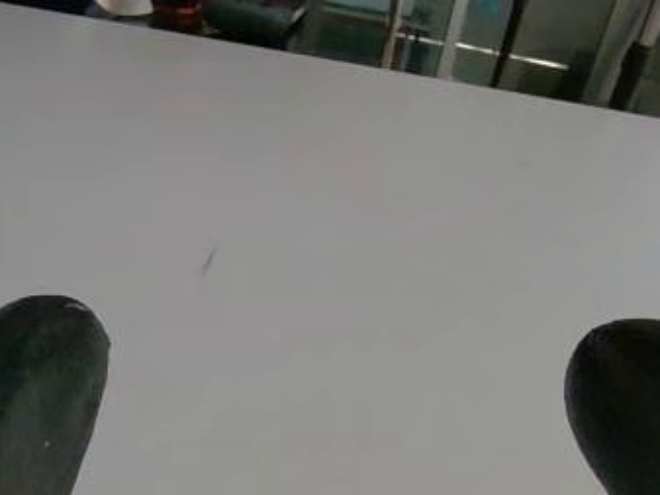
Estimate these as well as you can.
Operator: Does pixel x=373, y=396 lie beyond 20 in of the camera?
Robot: No
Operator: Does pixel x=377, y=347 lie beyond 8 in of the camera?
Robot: Yes
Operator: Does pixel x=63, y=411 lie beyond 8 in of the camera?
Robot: No
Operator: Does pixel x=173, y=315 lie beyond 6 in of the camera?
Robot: Yes
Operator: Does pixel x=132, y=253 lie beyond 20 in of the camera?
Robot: No
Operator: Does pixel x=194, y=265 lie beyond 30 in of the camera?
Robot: No
